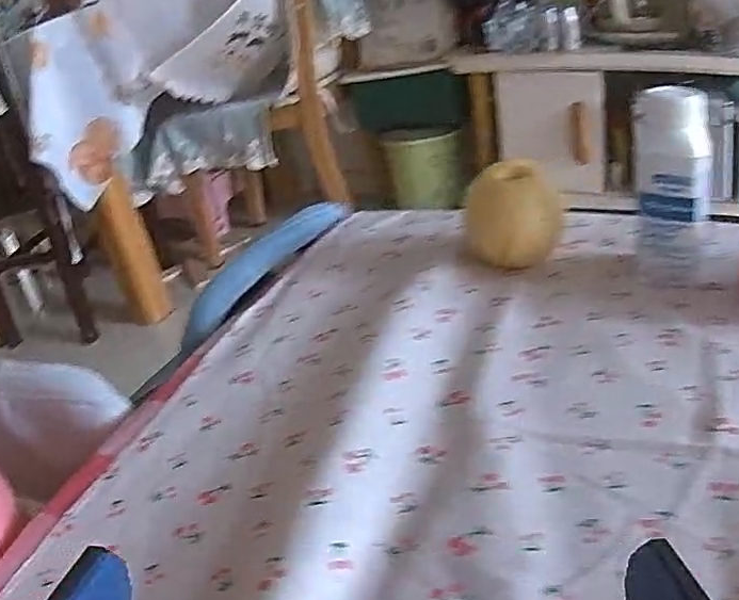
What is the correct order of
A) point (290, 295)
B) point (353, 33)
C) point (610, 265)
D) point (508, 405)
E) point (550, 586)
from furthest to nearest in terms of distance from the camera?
point (353, 33)
point (290, 295)
point (610, 265)
point (508, 405)
point (550, 586)

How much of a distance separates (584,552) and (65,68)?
1.38 meters

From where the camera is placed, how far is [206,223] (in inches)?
69.41

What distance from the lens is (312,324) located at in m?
0.47

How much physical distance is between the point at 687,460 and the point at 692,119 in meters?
0.22

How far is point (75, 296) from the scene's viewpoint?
1493 mm

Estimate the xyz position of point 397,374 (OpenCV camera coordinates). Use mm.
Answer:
(16, 43, 381)

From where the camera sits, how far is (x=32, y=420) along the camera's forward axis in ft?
1.49

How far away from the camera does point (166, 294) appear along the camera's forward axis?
62.04 inches

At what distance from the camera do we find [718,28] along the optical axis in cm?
116.4

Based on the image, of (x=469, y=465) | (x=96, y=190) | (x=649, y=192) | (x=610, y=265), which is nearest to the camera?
(x=469, y=465)

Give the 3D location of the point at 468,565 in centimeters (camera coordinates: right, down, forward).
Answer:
(4.2, 11.2, 26.1)

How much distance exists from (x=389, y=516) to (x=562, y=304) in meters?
0.21

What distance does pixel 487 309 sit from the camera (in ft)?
1.46

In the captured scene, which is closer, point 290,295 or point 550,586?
point 550,586

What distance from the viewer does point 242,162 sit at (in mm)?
1536

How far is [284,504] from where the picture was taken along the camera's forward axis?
30.3 centimetres

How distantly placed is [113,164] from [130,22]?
32.8 centimetres

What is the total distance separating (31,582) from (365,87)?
150.4 centimetres

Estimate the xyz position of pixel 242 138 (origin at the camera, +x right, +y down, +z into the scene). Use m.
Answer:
(-0.299, -0.388, 1.512)

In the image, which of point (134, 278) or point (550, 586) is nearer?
point (550, 586)

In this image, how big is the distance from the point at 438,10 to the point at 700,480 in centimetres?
146.8

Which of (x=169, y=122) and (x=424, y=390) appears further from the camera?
(x=169, y=122)
